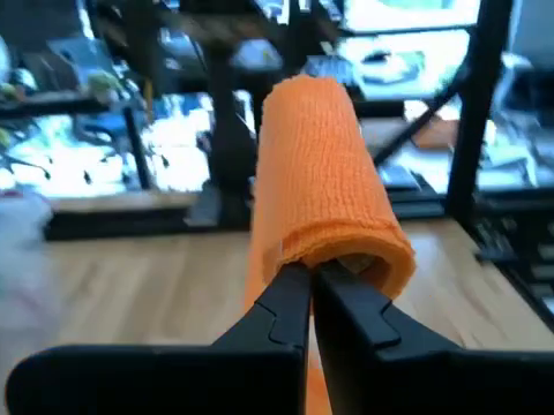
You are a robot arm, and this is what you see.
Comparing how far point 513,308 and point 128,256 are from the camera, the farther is point 128,256.
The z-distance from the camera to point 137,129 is 86.3 in.
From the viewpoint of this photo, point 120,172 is 119.3 in away.
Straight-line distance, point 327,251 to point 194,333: 14.7 in.
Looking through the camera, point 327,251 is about 4.0 in away.
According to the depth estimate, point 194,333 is 17.0 in from the camera.
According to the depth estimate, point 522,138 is 82.1 in from the camera.
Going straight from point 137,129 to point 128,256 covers 71.0 in.
